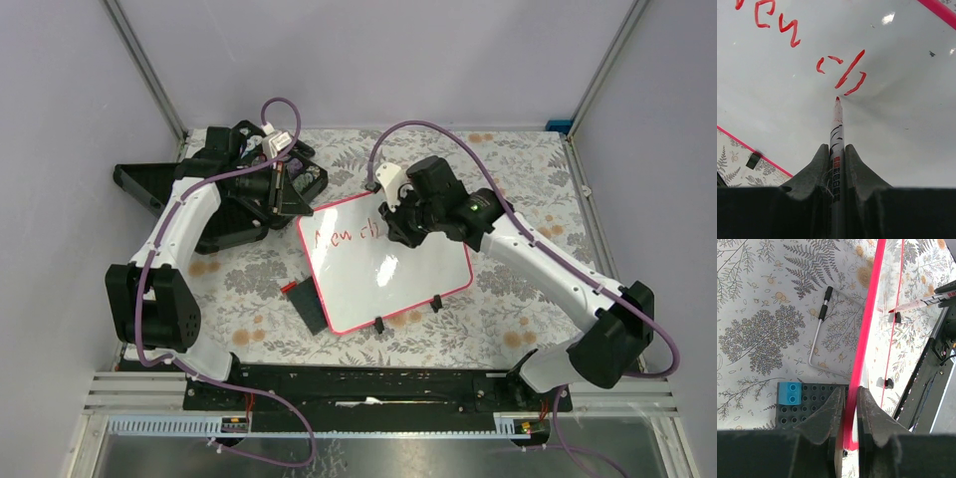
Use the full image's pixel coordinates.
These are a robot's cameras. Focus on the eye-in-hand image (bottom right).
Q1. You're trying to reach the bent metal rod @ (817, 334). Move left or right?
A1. Left

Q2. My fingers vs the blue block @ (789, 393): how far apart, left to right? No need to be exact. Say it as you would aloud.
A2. Nine centimetres left

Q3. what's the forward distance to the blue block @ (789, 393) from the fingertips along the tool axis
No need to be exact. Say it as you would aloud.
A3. Nine centimetres

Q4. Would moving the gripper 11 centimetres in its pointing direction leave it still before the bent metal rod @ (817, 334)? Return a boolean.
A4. True

